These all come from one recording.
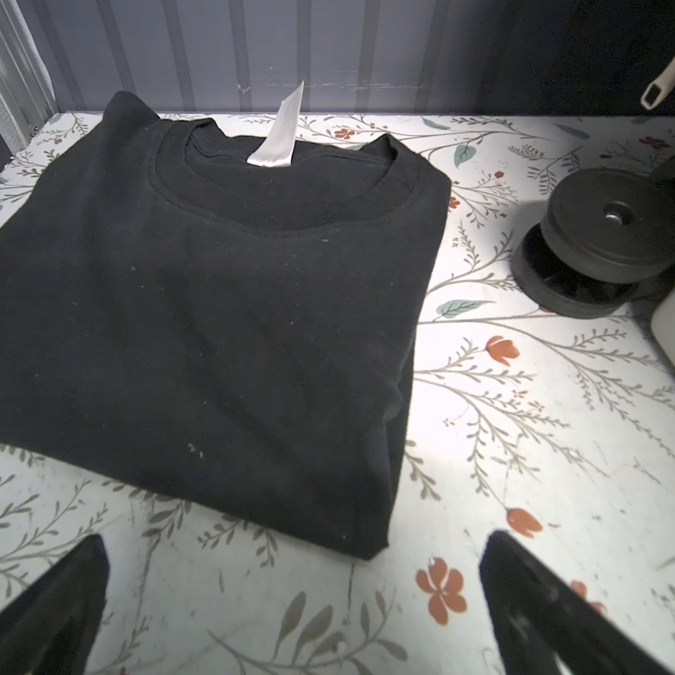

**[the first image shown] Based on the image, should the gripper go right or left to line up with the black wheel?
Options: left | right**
right

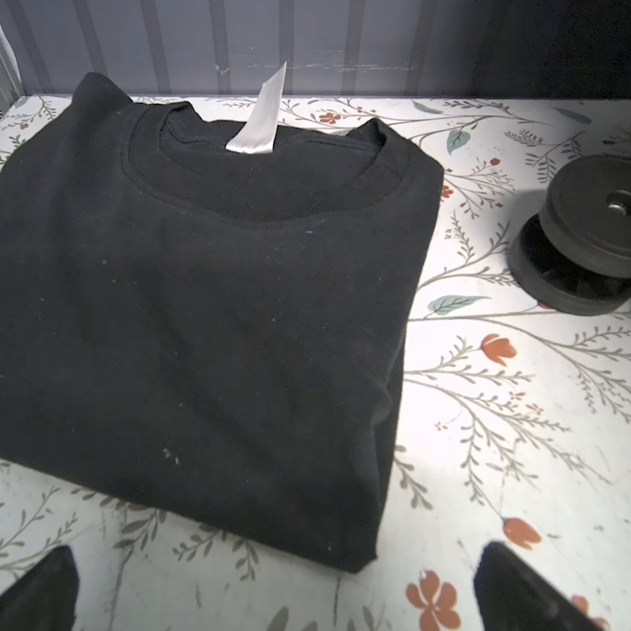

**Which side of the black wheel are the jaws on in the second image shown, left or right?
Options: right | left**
left

